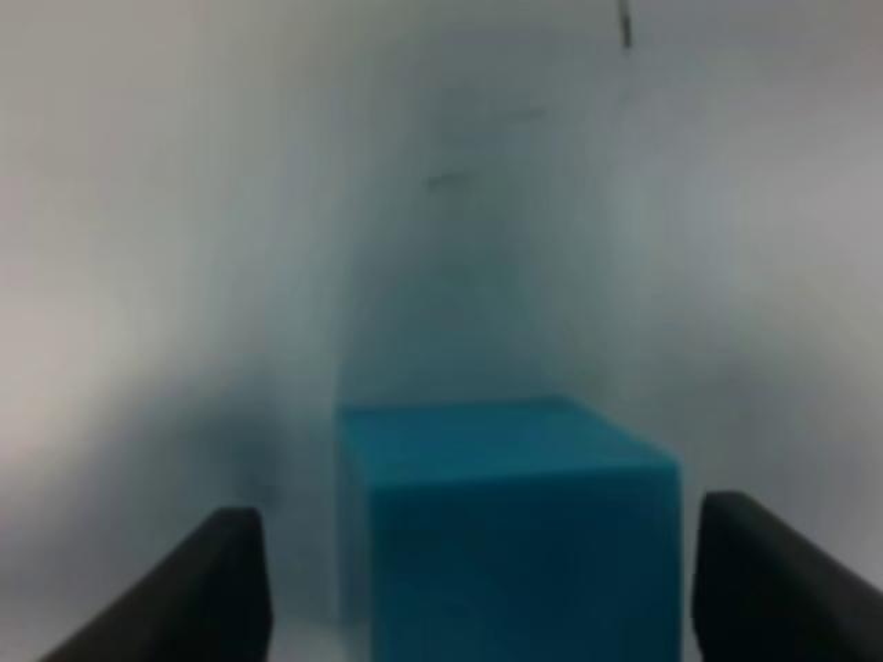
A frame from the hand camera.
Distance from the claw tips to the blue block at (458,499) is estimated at 0.016 m.
